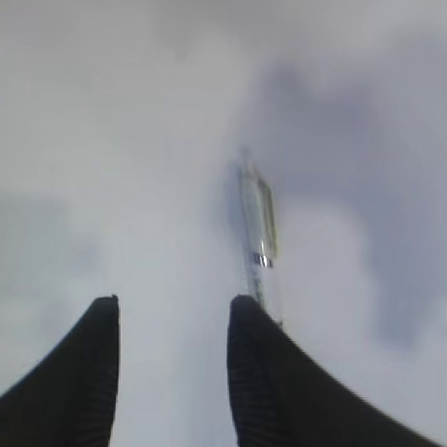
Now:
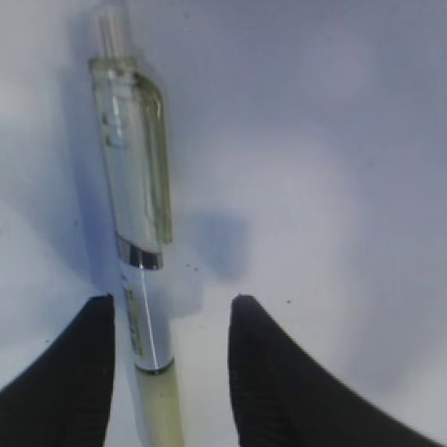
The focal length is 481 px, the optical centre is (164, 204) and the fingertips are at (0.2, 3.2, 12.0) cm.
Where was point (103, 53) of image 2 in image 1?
[245, 171]
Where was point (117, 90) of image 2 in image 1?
[252, 186]
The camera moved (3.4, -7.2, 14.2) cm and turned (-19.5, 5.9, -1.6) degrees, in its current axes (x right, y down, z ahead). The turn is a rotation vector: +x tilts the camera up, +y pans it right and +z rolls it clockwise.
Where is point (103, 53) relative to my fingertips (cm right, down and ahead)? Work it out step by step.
Same point in image 1: (245, 171)
Lens distortion: small
Corrected for the turn = (245, 171) rotated by (19.5, -5.9, 1.6) degrees = (202, -1)
Parallax in x = 202 - 103 = 99 px
Pixels from centre = 202 - 164 = 38 px
Depth = (focal length * move right - pixels from centre * move ahead) / parallax = (481 * 3.4 - 38 * 14.2) / 99 = (1635.4 - 539.6) / 99 = 1095.8 / 99 = 11.1 cm
Right of the camera = (x - centre x) * depth / focal length = (103 - 164) * 11.1 / 481 = -1.4 cm
Down from the camera = (y - centre y) * depth / focal length = (53 - 204) * 11.1 / 481 = -3.5 cm
From the fingertips = (right, down, depth) - fingertips = (-1.4, -3.5, 11.1) - (0.2, 3.2, 12.0) = (-1.6, -6.7, -0.9) cm
Between the fingers? no
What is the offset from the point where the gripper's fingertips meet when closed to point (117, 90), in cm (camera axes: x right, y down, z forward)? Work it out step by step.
Same point in image 1: (252, 186)
Lens distortion: small
Corrected for the turn = (252, 186) rotated by (19.5, -5.9, 1.6) degrees = (209, 17)
Parallax in x = 209 - 117 = 92 px
Pixels from centre = 209 - 164 = 45 px
Depth = (focal length * move right - pixels from centre * move ahead) / parallax = (481 * 3.4 - 45 * 14.2) / 92 = (1635.4 - 639) / 92 = 996.4 / 92 = 10.8 cm
Right of the camera = (x - centre x) * depth / focal length = (117 - 164) * 10.8 / 481 = -1.1 cm
Down from the camera = (y - centre y) * depth / focal length = (90 - 204) * 10.8 / 481 = -2.6 cm
From the fingertips = (right, down, depth) - fingertips = (-1.1, -2.6, 10.8) - (0.2, 3.2, 12.0) = (-1.3, -5.8, -1.2) cm
Between the fingers? no
